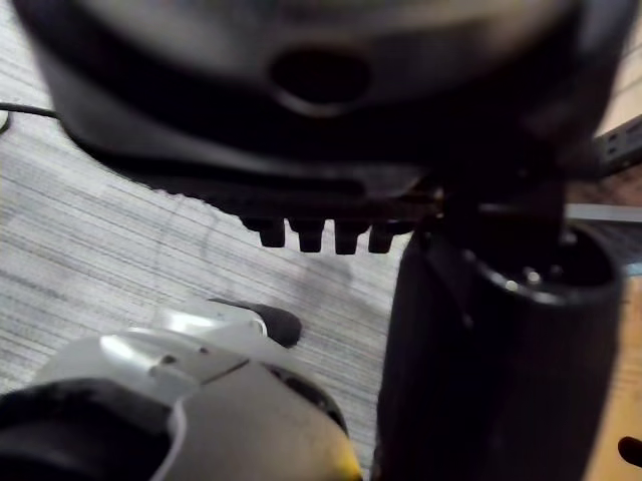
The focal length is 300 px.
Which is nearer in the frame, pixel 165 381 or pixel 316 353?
pixel 165 381

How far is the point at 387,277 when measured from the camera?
0.647 metres

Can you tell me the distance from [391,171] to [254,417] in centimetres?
6.3

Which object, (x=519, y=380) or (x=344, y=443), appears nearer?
(x=519, y=380)

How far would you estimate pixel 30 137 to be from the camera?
19.88 inches

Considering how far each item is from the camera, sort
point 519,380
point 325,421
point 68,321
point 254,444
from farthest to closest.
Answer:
point 68,321 > point 325,421 > point 254,444 > point 519,380

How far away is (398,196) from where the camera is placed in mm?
61

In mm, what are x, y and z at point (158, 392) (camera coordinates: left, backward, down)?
(37, -64, 28)

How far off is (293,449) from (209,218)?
0.555m

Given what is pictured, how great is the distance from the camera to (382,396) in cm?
6.7

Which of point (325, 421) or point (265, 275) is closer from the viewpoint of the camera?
point (325, 421)

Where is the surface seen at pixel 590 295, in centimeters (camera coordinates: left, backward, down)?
(-3.3, -3.9, 0.4)

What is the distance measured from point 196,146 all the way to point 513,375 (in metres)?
0.057

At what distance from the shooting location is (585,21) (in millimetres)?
37

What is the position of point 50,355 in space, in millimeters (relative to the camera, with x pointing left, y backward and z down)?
(467, -493, 155)

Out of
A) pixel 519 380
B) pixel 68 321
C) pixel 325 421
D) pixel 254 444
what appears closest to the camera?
pixel 519 380

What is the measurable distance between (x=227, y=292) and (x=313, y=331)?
0.595 feet

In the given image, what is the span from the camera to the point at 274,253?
0.590 meters

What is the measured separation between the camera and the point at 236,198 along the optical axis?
6.6cm

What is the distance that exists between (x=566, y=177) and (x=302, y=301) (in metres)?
0.568

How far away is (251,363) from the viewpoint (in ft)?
0.308

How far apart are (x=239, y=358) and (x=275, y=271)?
0.502 metres

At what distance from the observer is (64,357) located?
0.248 ft
